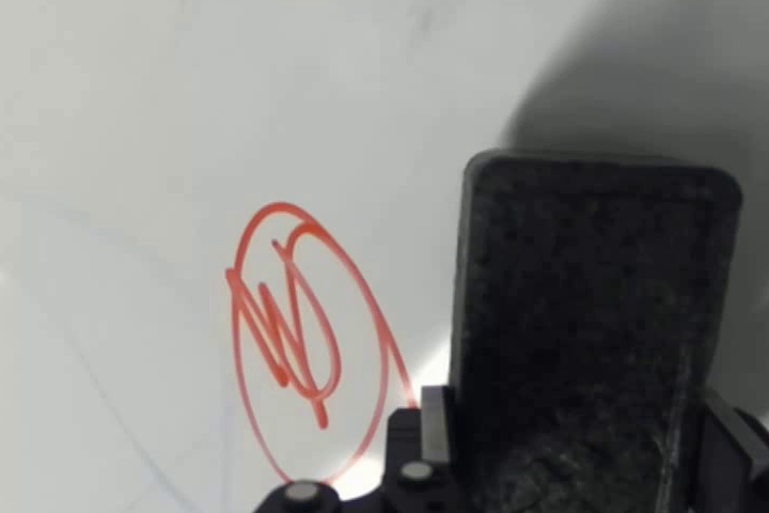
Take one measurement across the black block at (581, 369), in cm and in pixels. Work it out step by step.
Actual size ≈ 5.1 cm
Endpoints: (451, 349), (704, 389)
Apparent size = √((704 − 451)² + (389 − 349)²) = 256 px
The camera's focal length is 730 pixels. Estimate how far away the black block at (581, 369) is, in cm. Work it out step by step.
Distance = focal length × actual size ÷ apparent size = 730 × 5.1 ÷ 256 = 14.5 cm
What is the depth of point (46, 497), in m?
0.23
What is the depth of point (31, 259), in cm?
21.1
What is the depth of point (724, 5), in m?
0.15
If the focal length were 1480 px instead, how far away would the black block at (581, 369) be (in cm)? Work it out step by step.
Distance = focal length × actual size ÷ apparent size = 1480 × 5.1 ÷ 256 = 29.5 cm
